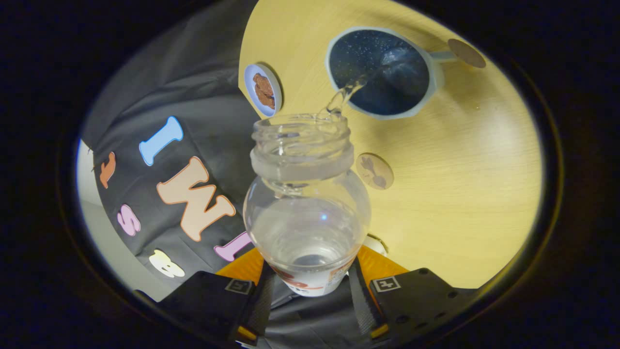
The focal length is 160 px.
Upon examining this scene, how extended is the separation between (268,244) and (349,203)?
0.046m

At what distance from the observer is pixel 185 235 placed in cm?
53.1

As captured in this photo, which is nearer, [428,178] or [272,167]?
[272,167]

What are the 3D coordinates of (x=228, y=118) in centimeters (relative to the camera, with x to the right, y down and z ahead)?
(-41.1, -34.7, 63.0)

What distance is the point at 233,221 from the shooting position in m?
0.646

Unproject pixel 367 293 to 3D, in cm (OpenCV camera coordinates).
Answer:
(3.0, 7.2, 6.2)

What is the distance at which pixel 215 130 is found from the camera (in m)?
0.611

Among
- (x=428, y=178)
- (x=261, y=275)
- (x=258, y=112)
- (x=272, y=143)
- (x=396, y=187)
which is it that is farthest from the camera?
(x=258, y=112)

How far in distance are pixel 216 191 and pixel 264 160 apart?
69.8cm

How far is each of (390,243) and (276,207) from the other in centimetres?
52.7

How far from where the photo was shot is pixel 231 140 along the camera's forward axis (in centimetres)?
64.7

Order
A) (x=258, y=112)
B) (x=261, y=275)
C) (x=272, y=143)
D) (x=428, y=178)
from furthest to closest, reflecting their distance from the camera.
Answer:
(x=258, y=112), (x=428, y=178), (x=261, y=275), (x=272, y=143)

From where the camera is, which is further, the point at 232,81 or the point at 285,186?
the point at 232,81

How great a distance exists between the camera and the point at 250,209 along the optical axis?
75 millimetres

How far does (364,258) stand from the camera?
102 millimetres

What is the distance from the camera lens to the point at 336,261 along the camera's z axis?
2.88 inches

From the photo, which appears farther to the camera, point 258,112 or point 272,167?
point 258,112

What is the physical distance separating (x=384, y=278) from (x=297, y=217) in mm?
68

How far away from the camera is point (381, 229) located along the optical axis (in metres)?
0.446

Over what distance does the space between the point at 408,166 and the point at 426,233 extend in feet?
0.692

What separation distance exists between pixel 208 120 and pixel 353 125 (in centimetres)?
70.0

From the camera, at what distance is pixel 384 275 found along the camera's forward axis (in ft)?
0.257

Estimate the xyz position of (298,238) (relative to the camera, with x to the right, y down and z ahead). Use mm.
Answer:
(-7, 30, 69)
